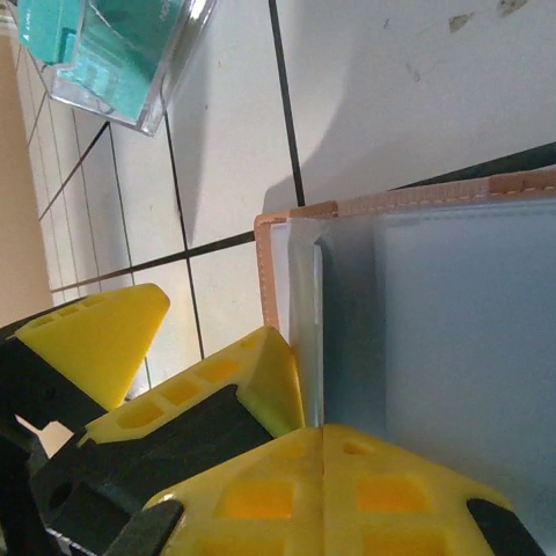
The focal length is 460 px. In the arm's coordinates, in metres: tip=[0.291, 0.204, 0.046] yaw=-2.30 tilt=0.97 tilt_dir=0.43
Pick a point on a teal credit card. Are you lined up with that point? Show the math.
Teal credit card: pixel (127, 34)
Going straight down, the gripper lands at: (413, 416)
Gap right in the picture ≈ -0.132 m
Gap up in the picture ≈ 0.126 m
Picture right, in the arm's axes = (cos(yaw), sin(yaw)) = (cos(-2.30), sin(-2.30)) = (-0.666, -0.746)
Picture up, in the arm's axes = (-sin(yaw), cos(yaw)) = (0.746, -0.666)
Move = gap right × picture right + gap up × picture up = -0.132 × (-0.666, -0.746) + 0.126 × (0.746, -0.666) = (0.182, 0.015) m
New position = tip + move = (0.291, 0.204) + (0.182, 0.015) = (0.473, 0.219) m
Distance to move = √(0.182² + 0.015²) = 0.183 m
Lined up (within 0.02 m)? 0.183 ≥ 0.02, so no
